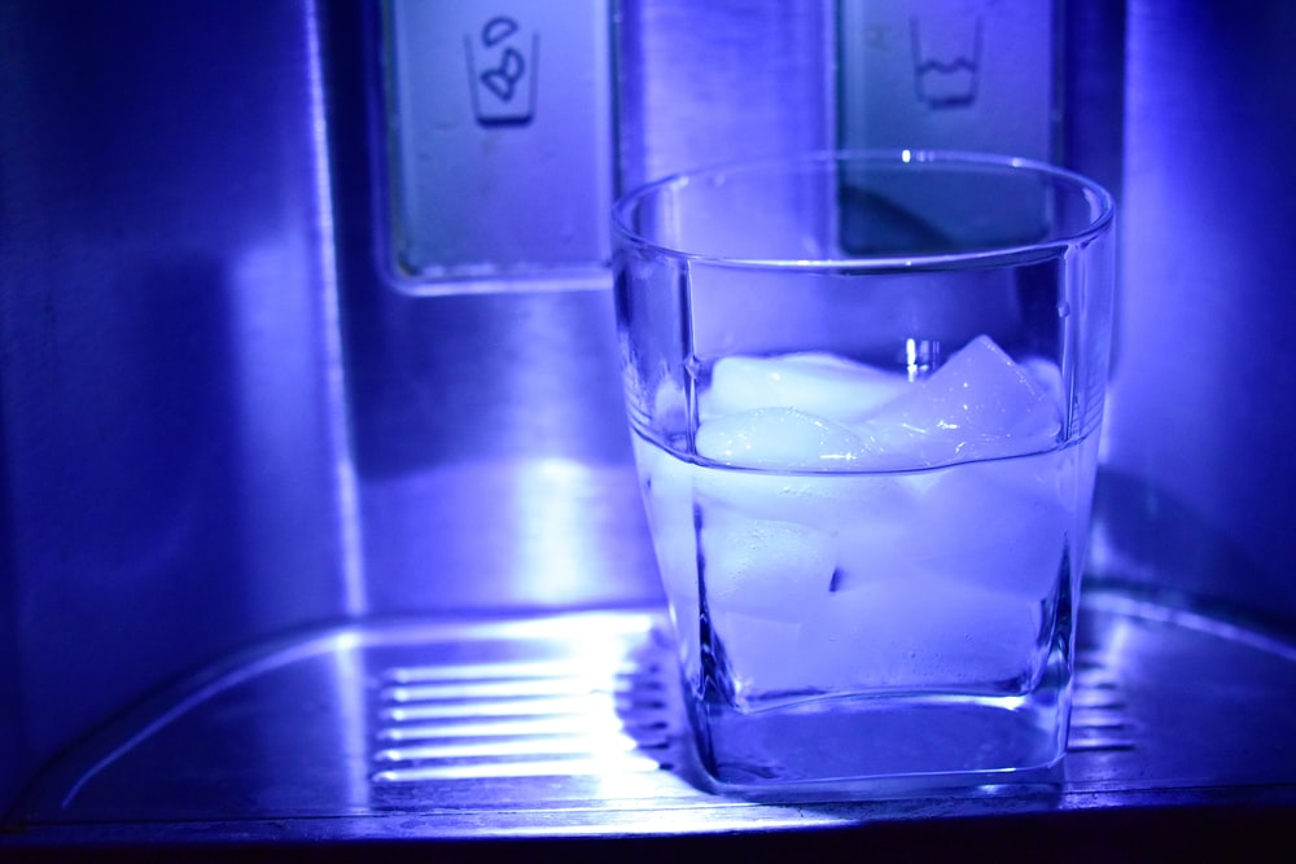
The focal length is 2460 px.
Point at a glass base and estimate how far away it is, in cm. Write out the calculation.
Position in the image: (884, 738)
Opposite edges: (697, 746), (1065, 731)
Span in pixels = √((1065 − 697)² + (746 − 731)²) = 368 px
Physical span ≈ 6.3 cm
Distance from the camera = focal length × physical span / span in pixels = 2460 × 6.3 / 368 = 42.1 cm
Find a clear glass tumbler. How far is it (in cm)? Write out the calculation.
Position in the image: (867, 451)
Opposite edges: (862, 156), (878, 777)
Span in pixels = √((878 − 862)² + (777 − 156)²) = 621 px
Physical span ≈ 10.6 cm
Distance from the camera = focal length × physical span / span in pixels = 2460 × 10.6 / 621 = 42.0 cm
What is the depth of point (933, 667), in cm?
41.5
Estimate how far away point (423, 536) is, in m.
0.49
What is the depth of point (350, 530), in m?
0.49
